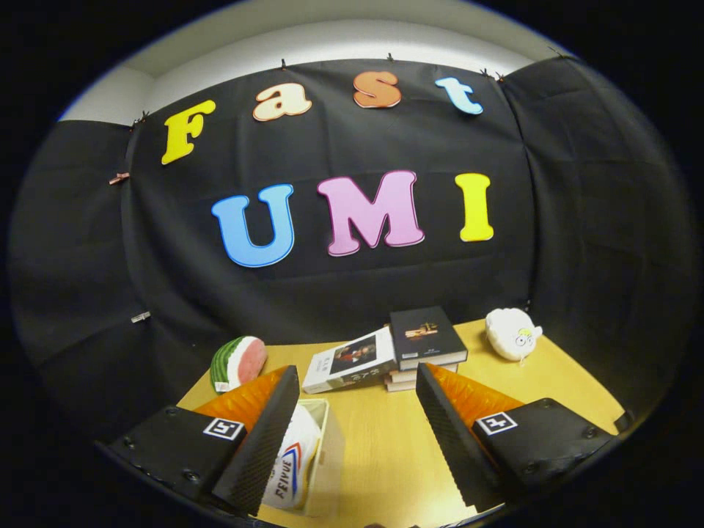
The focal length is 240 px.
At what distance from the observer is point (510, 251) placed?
0.94 m

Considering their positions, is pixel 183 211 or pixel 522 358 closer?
pixel 522 358

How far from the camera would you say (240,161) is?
796mm

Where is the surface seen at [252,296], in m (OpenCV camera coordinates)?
(-0.410, 0.151, 0.925)

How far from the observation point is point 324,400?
1.112ft

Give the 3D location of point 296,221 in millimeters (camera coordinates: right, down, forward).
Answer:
(-207, -185, 872)

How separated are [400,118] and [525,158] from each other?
65.4cm

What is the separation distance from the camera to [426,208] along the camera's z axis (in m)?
0.88

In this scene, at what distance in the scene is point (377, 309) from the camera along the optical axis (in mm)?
965

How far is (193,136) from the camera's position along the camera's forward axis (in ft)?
2.44

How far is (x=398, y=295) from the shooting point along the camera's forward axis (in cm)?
95.6

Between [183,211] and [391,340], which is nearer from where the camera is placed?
[391,340]

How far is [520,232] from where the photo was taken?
0.92 metres

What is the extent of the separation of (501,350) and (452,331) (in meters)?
0.17

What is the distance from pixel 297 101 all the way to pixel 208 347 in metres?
1.31

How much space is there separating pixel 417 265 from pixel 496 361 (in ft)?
1.71

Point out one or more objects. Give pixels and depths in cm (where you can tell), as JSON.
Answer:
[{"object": "white shoe", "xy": [295, 458]}, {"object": "wooden worktop", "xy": [389, 447], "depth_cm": 34.3}, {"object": "white plush toy", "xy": [512, 334], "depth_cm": 52.7}, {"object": "white book", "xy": [352, 359], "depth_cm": 59.1}, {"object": "watermelon-slice toy", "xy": [240, 361], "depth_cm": 59.3}]
